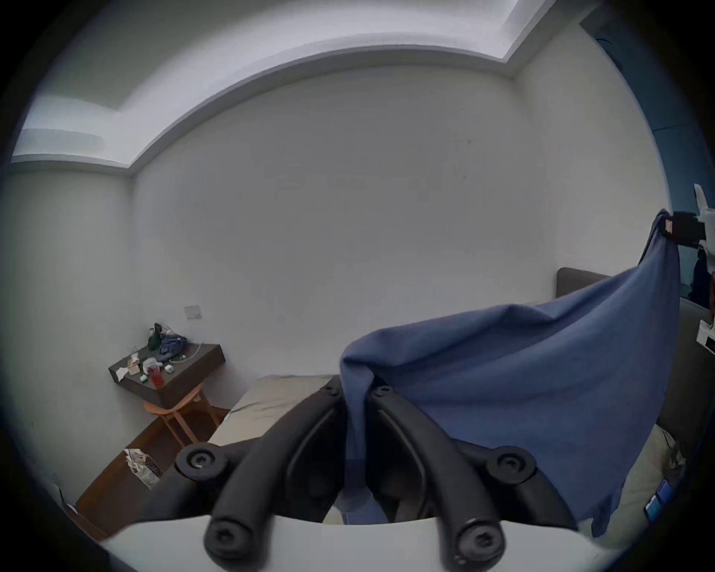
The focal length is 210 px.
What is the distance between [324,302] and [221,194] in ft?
3.087

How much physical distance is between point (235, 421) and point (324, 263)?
966 millimetres

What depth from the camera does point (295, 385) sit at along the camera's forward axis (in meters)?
1.121

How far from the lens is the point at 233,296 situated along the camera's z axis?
1172 millimetres

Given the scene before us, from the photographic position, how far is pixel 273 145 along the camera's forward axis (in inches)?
38.64

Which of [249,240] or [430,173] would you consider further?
[249,240]

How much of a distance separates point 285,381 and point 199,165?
61.32 inches

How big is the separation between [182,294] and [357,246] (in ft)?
4.335

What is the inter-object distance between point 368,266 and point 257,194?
75.0 cm

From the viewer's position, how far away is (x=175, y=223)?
1.111m

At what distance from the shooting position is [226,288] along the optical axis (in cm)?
116.5

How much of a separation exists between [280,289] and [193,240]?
2.458 ft

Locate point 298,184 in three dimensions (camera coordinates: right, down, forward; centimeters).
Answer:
(-31.9, -54.7, 102.0)

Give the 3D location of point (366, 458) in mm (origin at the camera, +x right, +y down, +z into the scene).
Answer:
(4, 83, 81)

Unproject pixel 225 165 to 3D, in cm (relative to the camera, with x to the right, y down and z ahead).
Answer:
(-83.4, -76.6, 101.8)

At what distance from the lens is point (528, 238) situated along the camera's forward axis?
0.952 metres

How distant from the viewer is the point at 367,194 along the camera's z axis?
1004 mm

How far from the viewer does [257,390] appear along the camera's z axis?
1088 mm

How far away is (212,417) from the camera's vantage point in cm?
112.8

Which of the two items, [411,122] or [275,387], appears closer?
[411,122]

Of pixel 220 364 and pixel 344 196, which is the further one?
pixel 220 364
